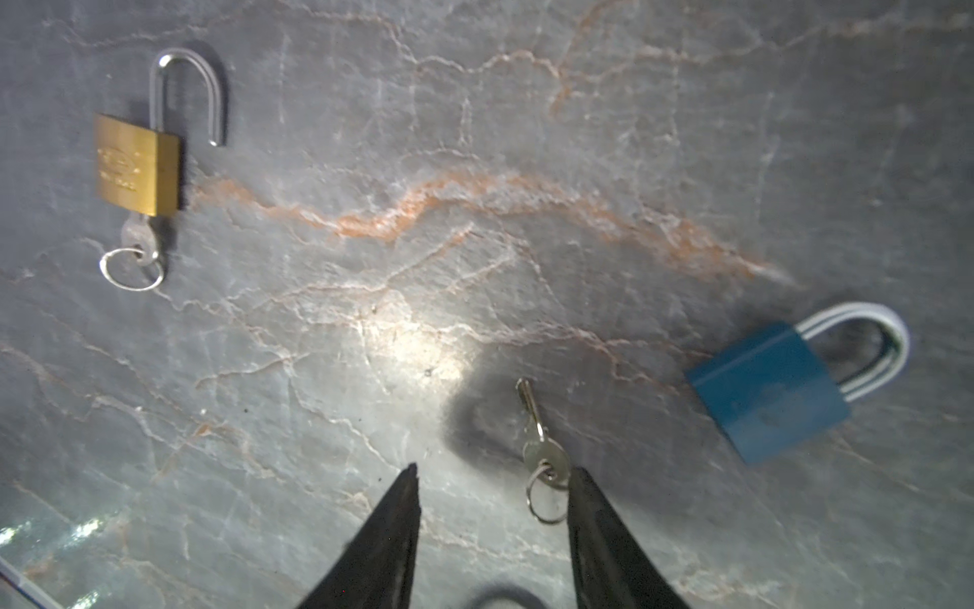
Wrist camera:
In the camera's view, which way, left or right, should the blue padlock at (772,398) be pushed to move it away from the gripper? right
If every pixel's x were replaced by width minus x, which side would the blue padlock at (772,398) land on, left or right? left
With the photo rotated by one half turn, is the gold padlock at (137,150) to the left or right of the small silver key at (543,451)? right
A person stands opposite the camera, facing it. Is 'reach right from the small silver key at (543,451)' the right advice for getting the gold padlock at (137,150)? yes
